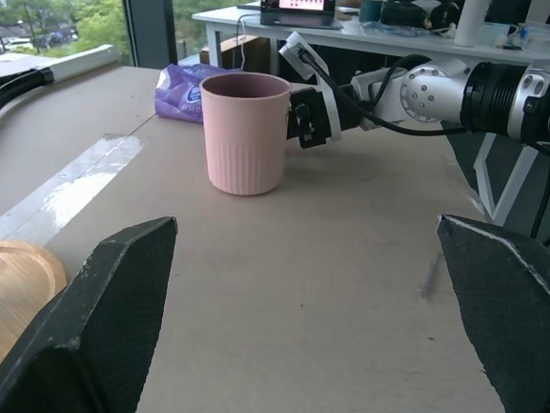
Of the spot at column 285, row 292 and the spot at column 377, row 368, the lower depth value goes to the spot at column 377, row 368.
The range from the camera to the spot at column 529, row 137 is 30.4 centimeters.
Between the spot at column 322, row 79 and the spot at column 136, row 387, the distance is 34.2 centimeters.
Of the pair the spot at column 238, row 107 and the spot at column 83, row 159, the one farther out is the spot at column 83, row 159.
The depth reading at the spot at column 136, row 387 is 7.2 centimeters.
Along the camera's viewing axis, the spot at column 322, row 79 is 36.6 centimeters out.
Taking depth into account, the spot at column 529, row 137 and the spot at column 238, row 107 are 24.0 centimeters apart.
